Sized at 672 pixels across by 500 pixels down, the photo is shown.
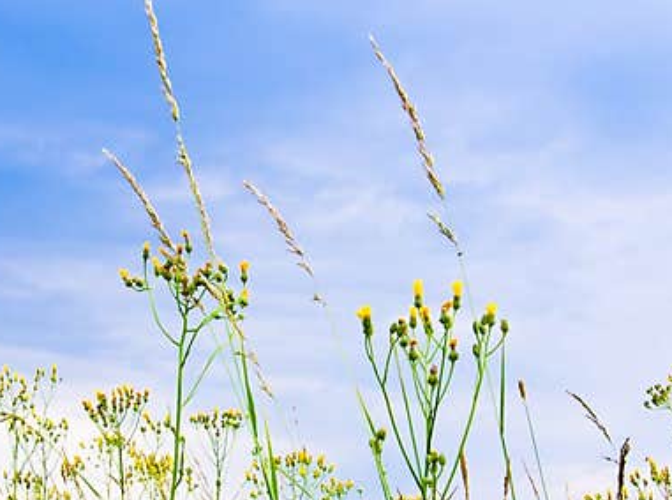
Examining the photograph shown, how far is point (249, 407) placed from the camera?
3141 mm

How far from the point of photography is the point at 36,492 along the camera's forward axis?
5.49 m

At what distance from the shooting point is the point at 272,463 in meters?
2.98

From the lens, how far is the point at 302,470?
15.2 feet
